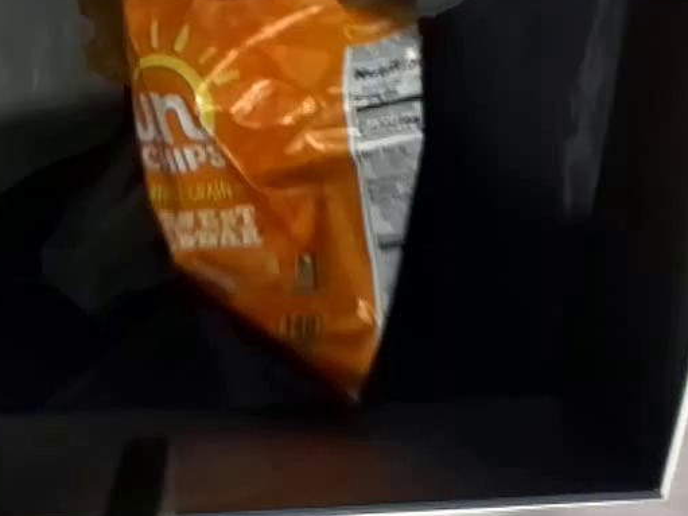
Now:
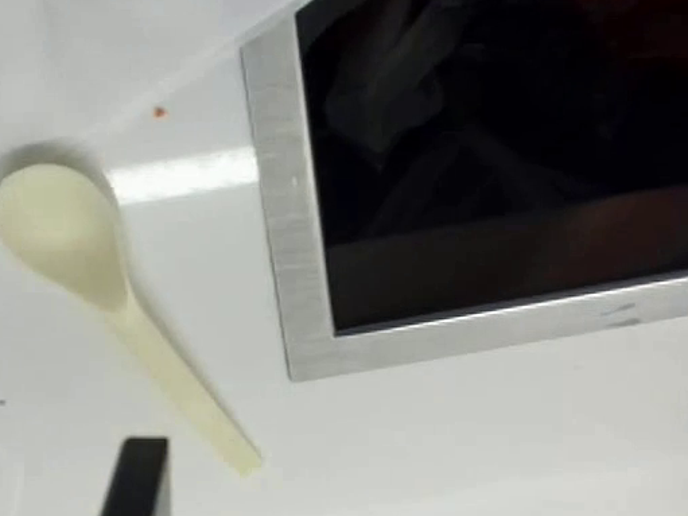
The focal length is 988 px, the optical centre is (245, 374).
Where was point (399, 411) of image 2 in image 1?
out of view
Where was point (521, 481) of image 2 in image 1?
out of view
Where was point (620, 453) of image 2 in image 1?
out of view
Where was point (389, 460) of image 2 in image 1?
out of view
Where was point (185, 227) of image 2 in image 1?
out of view
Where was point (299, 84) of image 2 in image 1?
out of view
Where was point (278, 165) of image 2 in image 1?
out of view
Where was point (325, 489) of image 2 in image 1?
out of view
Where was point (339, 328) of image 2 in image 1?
out of view
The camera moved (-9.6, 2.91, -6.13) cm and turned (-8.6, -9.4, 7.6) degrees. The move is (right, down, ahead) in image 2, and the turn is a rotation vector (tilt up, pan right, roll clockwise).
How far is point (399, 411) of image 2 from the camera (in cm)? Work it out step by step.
Match in image 1: out of view, so can't triangulate
Depth by eye ≈ 37.7 cm
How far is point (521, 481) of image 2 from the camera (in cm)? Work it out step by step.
Match in image 1: out of view, so can't triangulate
Depth by eye ≈ 39.9 cm
